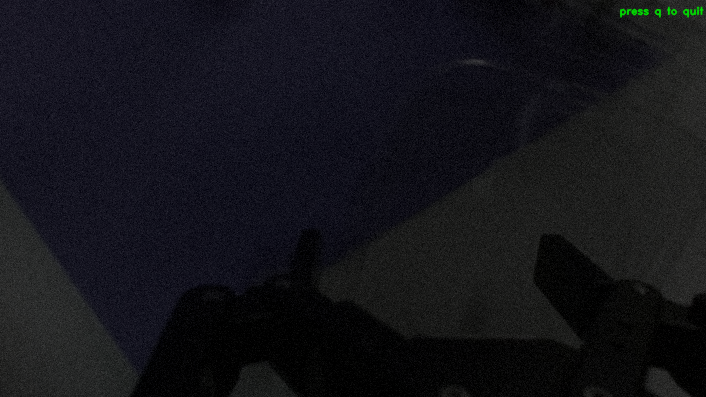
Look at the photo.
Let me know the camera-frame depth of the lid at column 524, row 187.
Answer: 20 centimeters
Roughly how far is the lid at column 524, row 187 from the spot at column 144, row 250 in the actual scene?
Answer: 17 centimeters
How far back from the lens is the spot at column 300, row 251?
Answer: 14 centimeters
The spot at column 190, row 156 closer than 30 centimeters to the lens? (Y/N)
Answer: Y
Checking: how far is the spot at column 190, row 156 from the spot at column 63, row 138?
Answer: 4 centimeters
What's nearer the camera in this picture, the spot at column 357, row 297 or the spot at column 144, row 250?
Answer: The spot at column 144, row 250
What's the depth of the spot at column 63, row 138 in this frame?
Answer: 14 centimeters
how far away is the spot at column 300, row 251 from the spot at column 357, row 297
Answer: 5 centimeters
